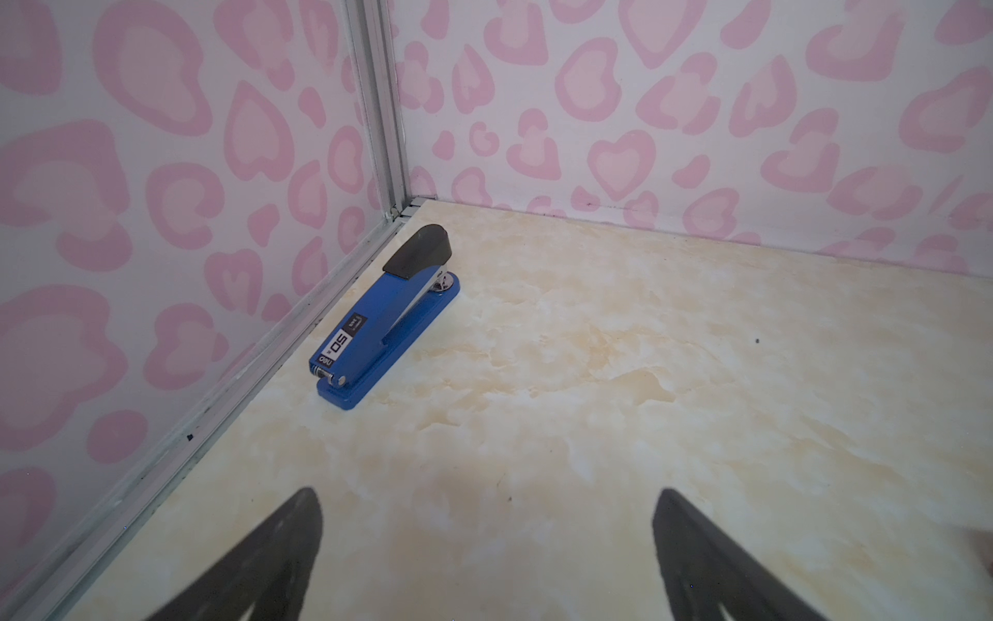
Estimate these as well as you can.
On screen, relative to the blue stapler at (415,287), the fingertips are lower.
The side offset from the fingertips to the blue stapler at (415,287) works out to 2 inches to the left.
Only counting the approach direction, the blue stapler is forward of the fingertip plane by 8 inches.
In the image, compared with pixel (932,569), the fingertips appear higher.
